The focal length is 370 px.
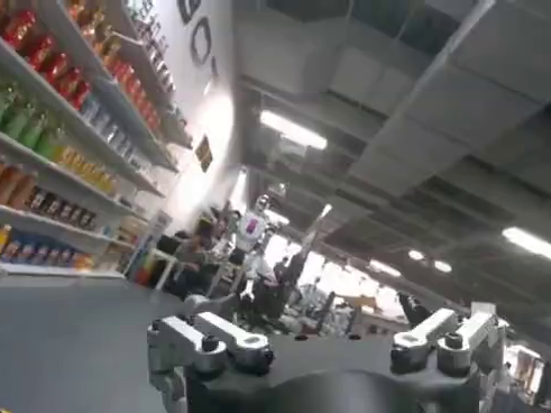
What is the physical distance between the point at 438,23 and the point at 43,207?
154.11 inches

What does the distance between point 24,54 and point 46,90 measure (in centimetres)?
17.0

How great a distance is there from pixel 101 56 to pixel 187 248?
4.627 m

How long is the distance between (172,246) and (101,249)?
2.337 metres

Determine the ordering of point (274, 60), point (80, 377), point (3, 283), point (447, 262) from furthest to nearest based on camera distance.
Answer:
point (447, 262) → point (274, 60) → point (3, 283) → point (80, 377)

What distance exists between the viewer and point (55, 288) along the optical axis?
3098 millimetres

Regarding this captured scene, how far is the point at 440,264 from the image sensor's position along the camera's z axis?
8932mm

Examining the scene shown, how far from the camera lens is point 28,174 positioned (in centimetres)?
213.3

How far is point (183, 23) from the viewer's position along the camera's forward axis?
149.95 inches

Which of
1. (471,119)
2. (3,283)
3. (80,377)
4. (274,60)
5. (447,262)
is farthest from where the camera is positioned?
(447,262)

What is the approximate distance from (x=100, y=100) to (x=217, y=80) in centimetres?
303.0

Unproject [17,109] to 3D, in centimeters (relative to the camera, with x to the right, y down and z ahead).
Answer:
(-121.7, -45.7, 184.9)

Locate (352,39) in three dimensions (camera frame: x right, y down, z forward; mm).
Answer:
(960, -2053, 4550)

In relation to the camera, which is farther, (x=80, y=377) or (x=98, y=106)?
(x=98, y=106)

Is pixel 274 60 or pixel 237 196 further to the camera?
pixel 237 196

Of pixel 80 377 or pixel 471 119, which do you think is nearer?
pixel 80 377

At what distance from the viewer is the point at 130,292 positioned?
4522mm

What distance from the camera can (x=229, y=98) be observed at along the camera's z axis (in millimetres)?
6514

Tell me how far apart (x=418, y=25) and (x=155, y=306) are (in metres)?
4.224

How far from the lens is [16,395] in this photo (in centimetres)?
127.5

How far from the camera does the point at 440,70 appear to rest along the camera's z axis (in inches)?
138.54

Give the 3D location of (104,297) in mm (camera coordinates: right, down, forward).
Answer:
(-1596, 860, 3588)

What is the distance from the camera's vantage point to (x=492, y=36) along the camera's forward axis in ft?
9.314
